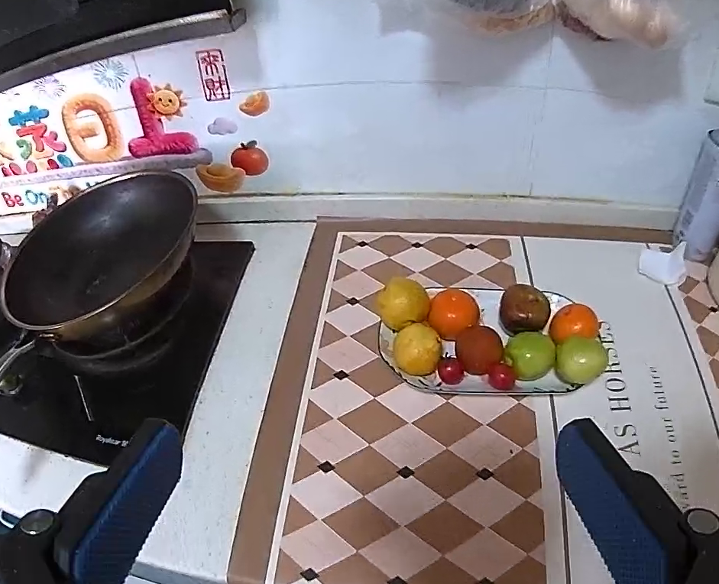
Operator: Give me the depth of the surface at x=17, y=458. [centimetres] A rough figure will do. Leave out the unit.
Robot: 48
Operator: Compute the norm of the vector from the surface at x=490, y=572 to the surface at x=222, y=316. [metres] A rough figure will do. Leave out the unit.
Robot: 0.47
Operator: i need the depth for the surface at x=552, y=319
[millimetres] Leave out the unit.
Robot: 534
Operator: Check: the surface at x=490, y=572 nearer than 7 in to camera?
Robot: No.
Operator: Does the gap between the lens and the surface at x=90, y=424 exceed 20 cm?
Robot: Yes.
